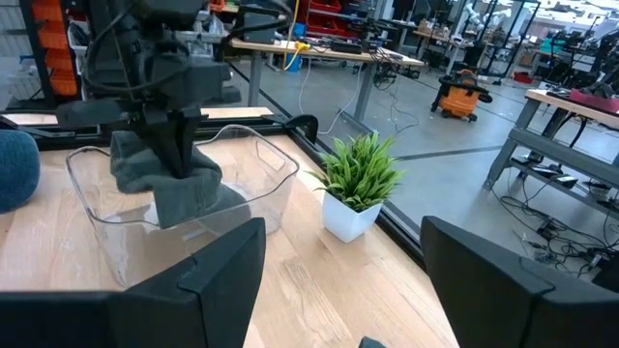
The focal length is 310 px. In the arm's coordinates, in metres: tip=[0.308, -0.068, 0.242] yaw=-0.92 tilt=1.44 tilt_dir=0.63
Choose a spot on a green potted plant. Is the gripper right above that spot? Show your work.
Green potted plant: at (360, 178)
Going straight down, the gripper lands: below the picture
Gap right in the picture ≈ 0.076 m
Gap up in the picture ≈ 0.284 m
Picture right, in the arm's axes = (cos(yaw), sin(yaw)) = (cos(-0.92), sin(-0.92)) = (0.606, -0.796)
Picture up, in the arm's axes = (-sin(yaw), cos(yaw)) = (0.796, 0.606)
Move = gap right * picture right + gap up * picture up = 0.076 * (0.606, -0.796) + 0.284 * (0.796, 0.606) = (0.272, 0.112) m
Target = tip + move = (0.308, -0.068) + (0.272, 0.112) = (0.580, 0.044) m
Distance to move = sqrt(0.272^2 + 0.112^2) = 0.294 m
Lined up (within 0.02 m)? 0.294 >= 0.02, so no
